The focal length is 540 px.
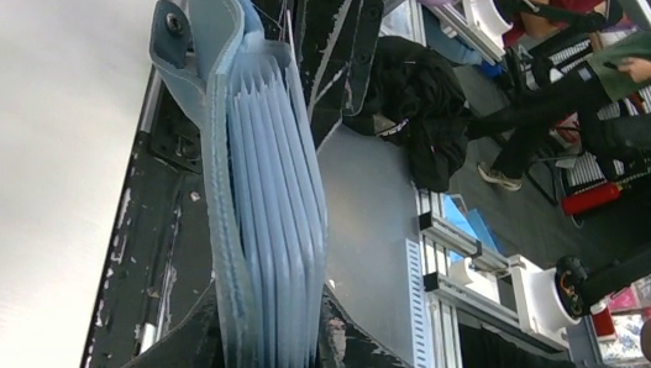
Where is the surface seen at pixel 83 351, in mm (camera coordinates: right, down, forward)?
(-211, 146, 438)

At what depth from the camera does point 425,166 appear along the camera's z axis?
3.167 ft

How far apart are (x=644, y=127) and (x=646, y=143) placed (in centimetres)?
11.2

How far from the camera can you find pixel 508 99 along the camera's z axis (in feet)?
14.68

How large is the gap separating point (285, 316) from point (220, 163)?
30 mm

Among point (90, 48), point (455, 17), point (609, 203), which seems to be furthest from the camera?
point (609, 203)

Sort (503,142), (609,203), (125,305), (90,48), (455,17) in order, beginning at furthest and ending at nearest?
(609,203) → (503,142) → (455,17) → (90,48) → (125,305)

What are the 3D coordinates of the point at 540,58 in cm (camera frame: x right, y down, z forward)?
(174.6, -101.8, 462.3)

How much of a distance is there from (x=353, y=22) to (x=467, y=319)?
31.94 inches

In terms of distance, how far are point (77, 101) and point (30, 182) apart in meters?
0.11

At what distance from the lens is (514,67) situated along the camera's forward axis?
4482mm

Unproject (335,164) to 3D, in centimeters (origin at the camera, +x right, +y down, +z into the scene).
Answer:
(1.3, -2.8, 82.0)

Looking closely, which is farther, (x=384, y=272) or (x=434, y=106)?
(x=434, y=106)

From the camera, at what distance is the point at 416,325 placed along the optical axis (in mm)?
806

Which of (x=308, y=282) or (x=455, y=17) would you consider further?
(x=455, y=17)

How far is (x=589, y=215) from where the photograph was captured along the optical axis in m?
4.51

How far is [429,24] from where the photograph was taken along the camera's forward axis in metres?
1.48

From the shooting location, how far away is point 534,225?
3755 millimetres

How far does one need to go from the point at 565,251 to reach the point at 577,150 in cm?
77.4

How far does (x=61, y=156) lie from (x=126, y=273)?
5.17 inches

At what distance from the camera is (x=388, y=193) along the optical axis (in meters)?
0.90

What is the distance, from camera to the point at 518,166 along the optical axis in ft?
11.65

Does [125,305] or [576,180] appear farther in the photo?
[576,180]
